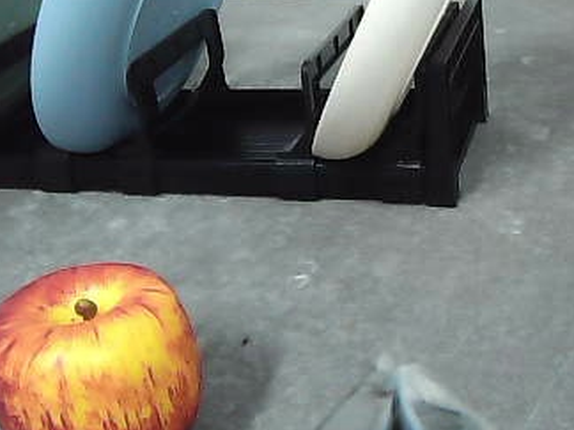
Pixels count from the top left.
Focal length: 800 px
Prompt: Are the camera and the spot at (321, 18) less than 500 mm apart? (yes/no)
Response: No.

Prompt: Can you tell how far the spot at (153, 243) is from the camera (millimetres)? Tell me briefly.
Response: 437 mm or so.

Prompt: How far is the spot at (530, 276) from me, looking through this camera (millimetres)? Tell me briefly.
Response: About 350 mm.

